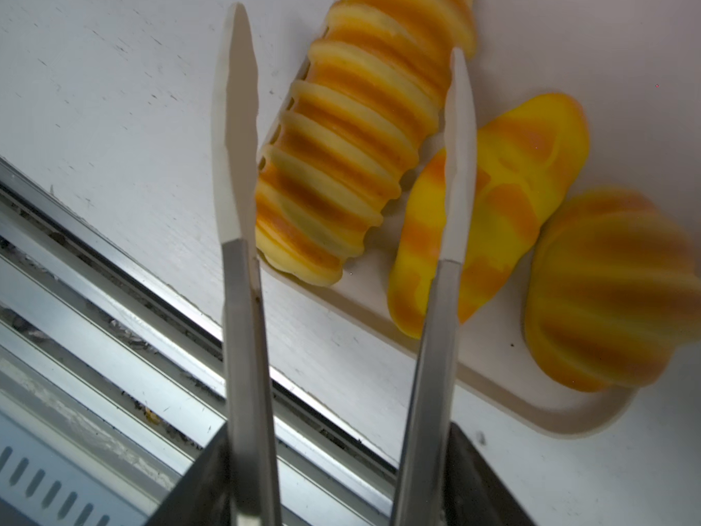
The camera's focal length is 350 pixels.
To drag the beige tray located at (676, 28) toward the centre of the photo, which way should it be pulled, right or left? Answer: left
Would a gripper nudging the beige tray located at (676, 28) straight to the image's closest side edge push it right or left? Answer: right
